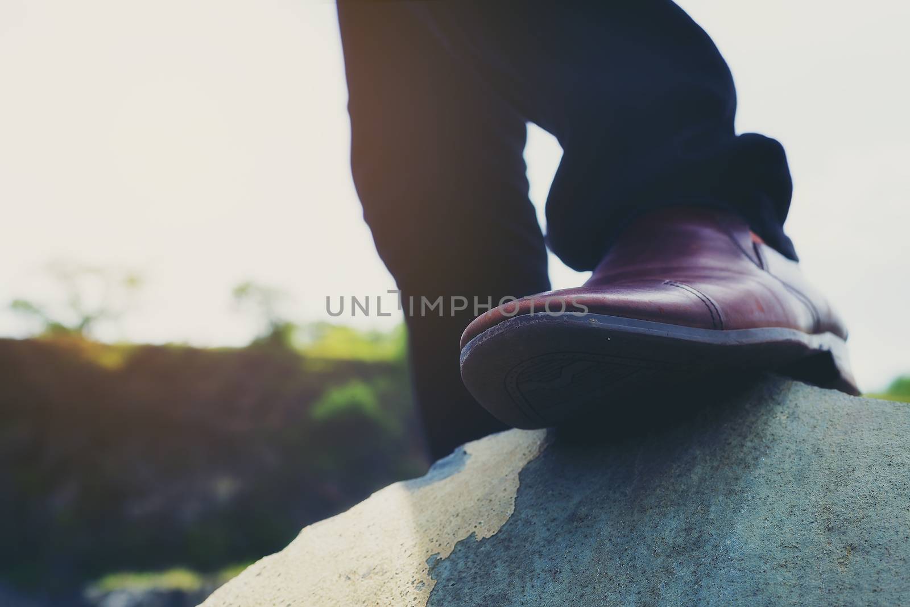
Query: I want the depth gap: how far behind the shoe sole located at (627, 362) is pixel (587, 246)?
Result: 158 mm
Query: Measure the straight-line distance from the shoe sole located at (627, 362) to the shoe upper located at (688, 281).
Result: 82 mm
Query: Which is closer to the camera if you compare the brown leather shoe located at (655, 323) and pixel (435, 295)?
Result: the brown leather shoe located at (655, 323)
Query: Of the shoe upper located at (688, 281) and pixel (382, 19), which has the smaller depth?
Result: the shoe upper located at (688, 281)
Query: I'd like the distance from the camera to pixel (454, 396).
Result: 682 mm
Query: How far do you reckon pixel (382, 19) is from the brown leather shoe located at (655, 323)?
Result: 420 mm
Query: From pixel (454, 396), how far is pixel (587, 246)?
Result: 192 mm
